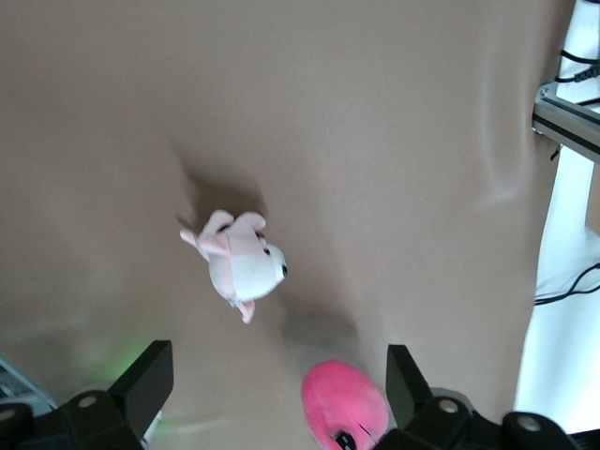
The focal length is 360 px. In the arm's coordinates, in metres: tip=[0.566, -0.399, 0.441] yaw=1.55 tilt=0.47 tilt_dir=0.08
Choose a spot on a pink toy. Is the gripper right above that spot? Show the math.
Pink toy: pixel (247, 267)
Spot straight below the gripper: (279, 117)
Error right in the picture ≈ -0.063 m
Error up in the picture ≈ -0.213 m
Picture right, in the arm's axes = (cos(yaw), sin(yaw)) = (cos(1.55), sin(1.55)) = (0.021, 1.000)
Picture up, in the arm's axes = (-sin(yaw), cos(yaw)) = (-1.000, 0.021)
Move = error right · picture right + error up · picture up = -0.063 · (0.021, 1.000) + (-0.213) · (-1.000, 0.021) = (0.212, -0.067) m
Goal = tip + move = (0.566, -0.399) + (0.212, -0.067) = (0.778, -0.466) m
Length of the move = √(0.212² + (-0.067)²) = 0.222 m
Lined up (within 0.02 m)? 0.222 ≥ 0.02, so no
